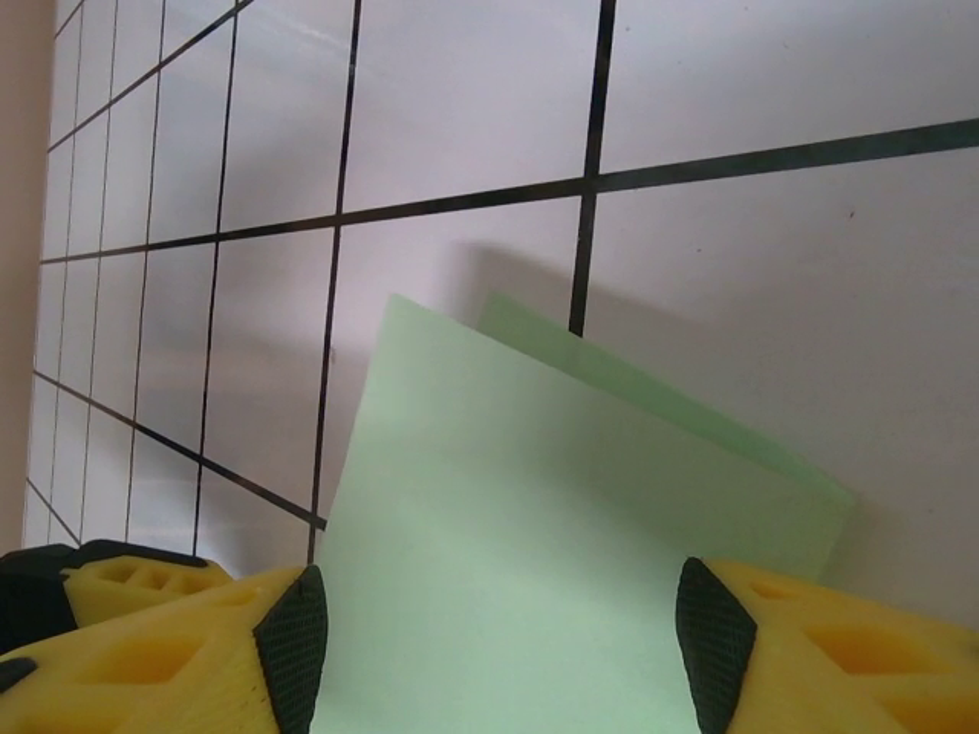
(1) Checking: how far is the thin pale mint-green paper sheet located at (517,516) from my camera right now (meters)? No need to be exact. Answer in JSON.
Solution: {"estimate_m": 0.13}
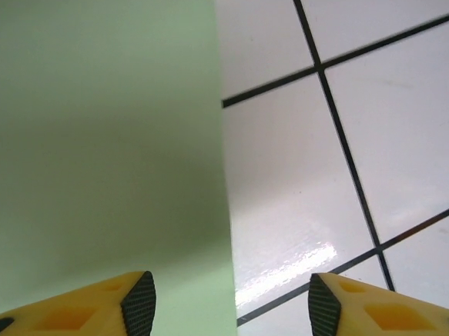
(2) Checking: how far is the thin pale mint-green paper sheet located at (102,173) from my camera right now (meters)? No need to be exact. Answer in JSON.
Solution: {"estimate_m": 0.13}
